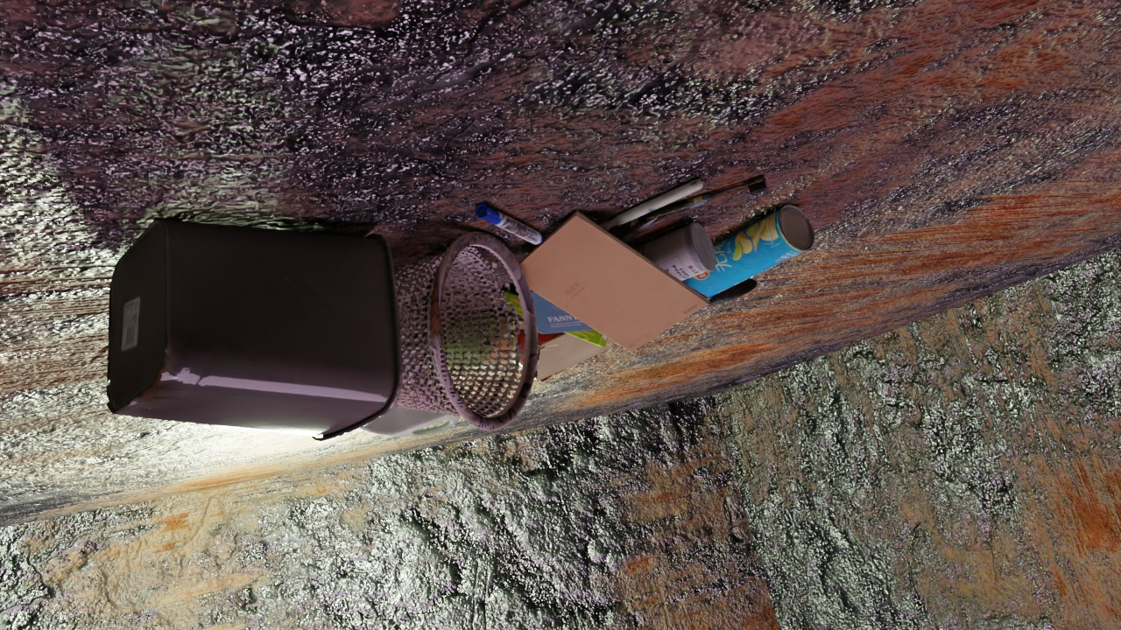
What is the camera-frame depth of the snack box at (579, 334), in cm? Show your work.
Edges: (505, 291), (601, 347)
Actual size across the line of sight ≈ 16.4 cm
Size in the image = √((601 − 505)² + (347 − 291)²) = 111 px
Focal length ≈ 800 px
Depth = focal length × actual size / size in the image = 800 × 16.4 / 111 = 118.2 cm
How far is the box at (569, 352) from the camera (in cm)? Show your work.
Edges: (539, 350), (611, 347)
Actual size across the line of sight ≈ 11.5 cm
Size in the image = √((611 − 539)² + (350 − 347)²) = 72 px
Depth = focal length × actual size / size in the image = 800 × 11.5 / 72 = 127.8 cm
